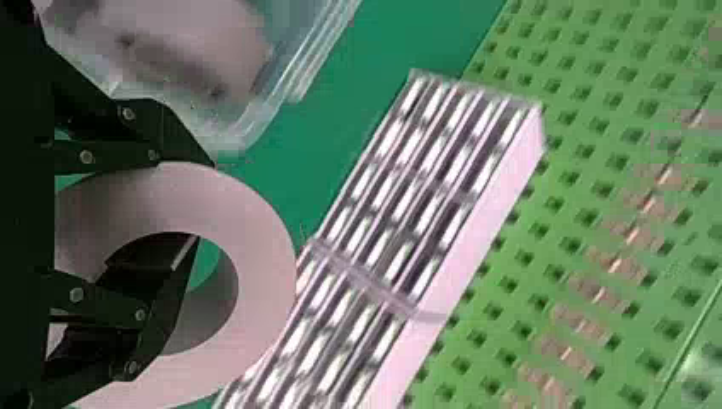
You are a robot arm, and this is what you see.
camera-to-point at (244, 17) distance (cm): 23.4
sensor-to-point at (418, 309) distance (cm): 48.7
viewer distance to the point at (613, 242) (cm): 54.0
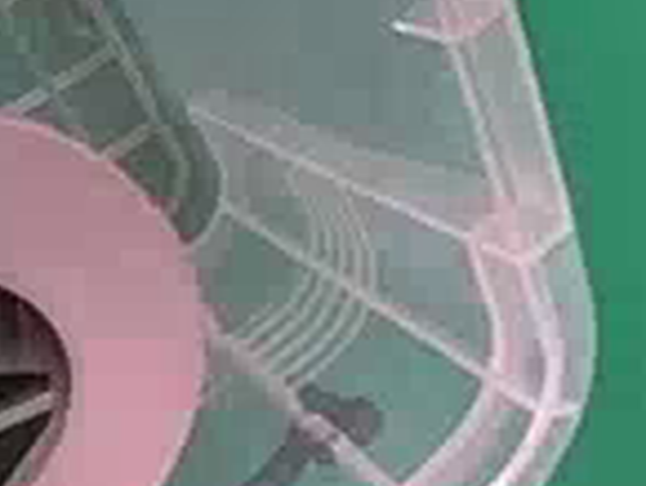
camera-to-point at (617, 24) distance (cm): 38.1
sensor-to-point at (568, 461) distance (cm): 46.4
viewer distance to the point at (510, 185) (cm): 16.5
